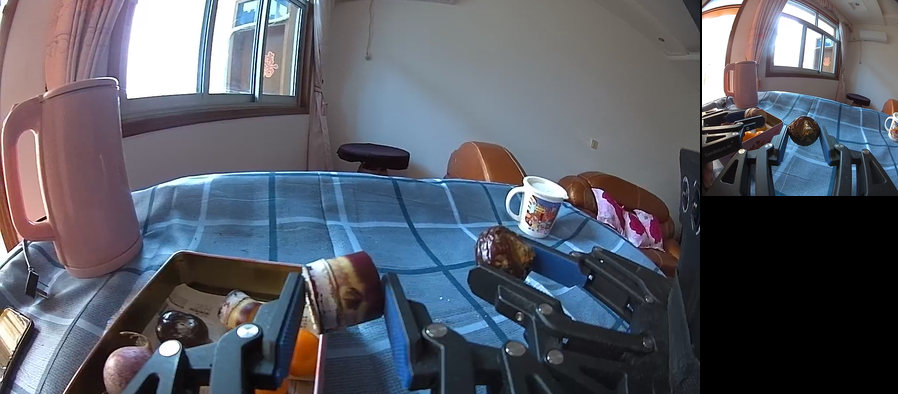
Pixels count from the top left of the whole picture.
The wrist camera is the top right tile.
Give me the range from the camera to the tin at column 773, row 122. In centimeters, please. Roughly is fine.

28 centimeters

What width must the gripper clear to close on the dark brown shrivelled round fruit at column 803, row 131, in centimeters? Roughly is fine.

4 centimeters

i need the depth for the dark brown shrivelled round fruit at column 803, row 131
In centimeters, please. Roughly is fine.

10 centimeters

